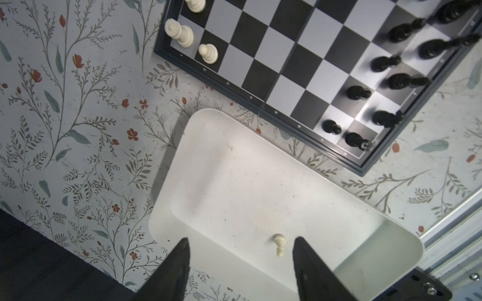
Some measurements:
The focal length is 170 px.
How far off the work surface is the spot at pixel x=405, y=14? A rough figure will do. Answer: The spot at pixel x=405, y=14 is 21 mm above the work surface.
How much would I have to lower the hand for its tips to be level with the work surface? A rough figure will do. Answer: To bring its tips level with the work surface, the hand must descend 127 mm.
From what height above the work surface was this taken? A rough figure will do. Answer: The lens's height over the work surface is 200 mm.
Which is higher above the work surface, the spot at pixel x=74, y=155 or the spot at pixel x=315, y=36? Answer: The one that's higher is the spot at pixel x=315, y=36.
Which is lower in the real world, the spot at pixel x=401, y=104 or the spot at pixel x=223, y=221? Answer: The one that's lower is the spot at pixel x=223, y=221.
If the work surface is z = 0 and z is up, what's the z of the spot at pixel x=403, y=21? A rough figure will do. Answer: The spot at pixel x=403, y=21 is 21 mm above the work surface.
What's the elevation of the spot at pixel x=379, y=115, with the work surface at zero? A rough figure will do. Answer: Relative to the work surface, the height of the spot at pixel x=379, y=115 is 24 mm.
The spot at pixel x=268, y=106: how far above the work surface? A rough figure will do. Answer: Relative to the work surface, the height of the spot at pixel x=268, y=106 is 21 mm.
